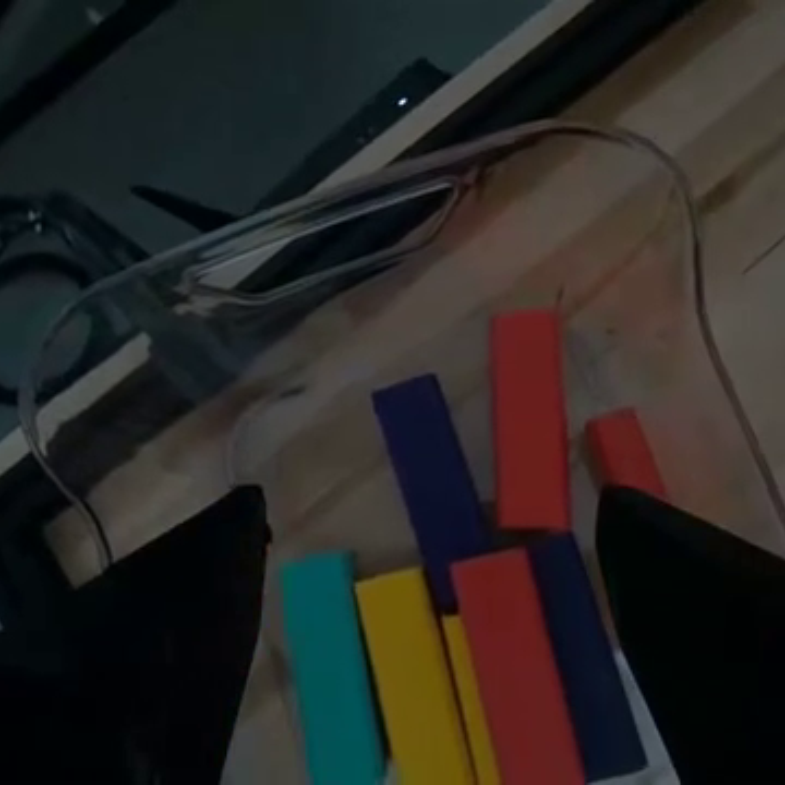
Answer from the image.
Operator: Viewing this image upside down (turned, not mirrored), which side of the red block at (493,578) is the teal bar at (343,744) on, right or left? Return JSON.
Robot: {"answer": "right"}
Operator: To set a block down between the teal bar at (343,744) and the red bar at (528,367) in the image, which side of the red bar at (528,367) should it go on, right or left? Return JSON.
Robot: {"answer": "left"}
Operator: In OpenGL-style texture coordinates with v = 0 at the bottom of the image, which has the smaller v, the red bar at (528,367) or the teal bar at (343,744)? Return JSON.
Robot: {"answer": "the teal bar"}
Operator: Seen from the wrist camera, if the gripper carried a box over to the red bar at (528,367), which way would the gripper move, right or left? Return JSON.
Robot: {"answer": "right"}
